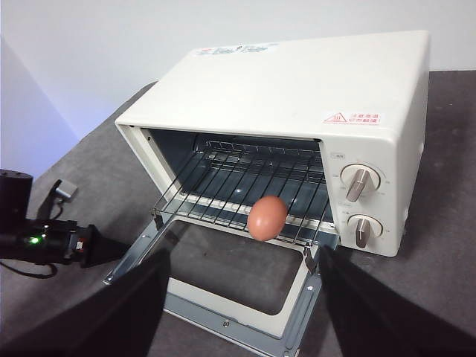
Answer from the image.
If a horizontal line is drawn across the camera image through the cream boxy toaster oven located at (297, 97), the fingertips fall below it.
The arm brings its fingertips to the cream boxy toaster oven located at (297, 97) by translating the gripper 5.8cm to the right, 2.1cm up and 26.5cm forward.
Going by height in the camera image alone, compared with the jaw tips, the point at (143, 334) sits lower.
